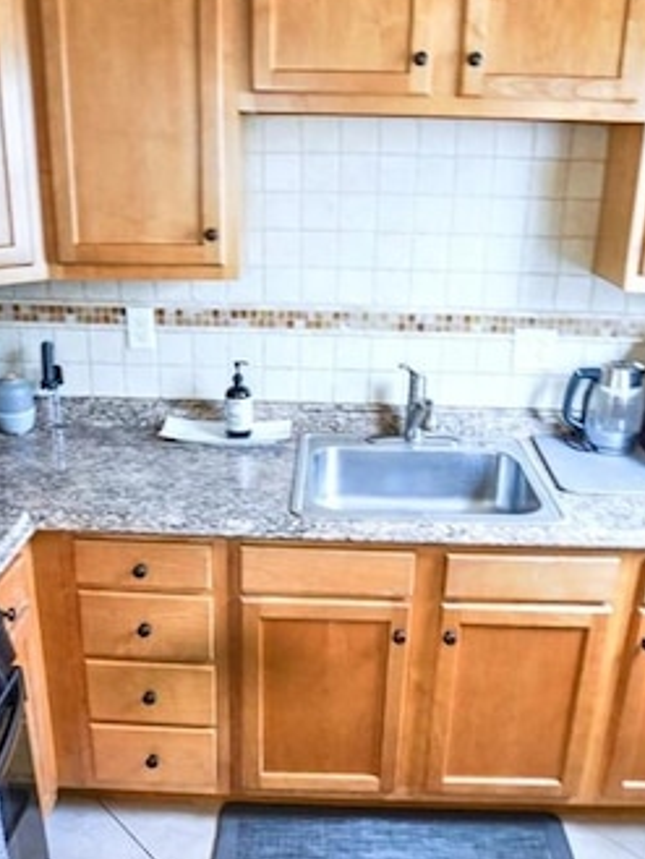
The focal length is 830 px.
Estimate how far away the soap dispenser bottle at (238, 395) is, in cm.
212.7
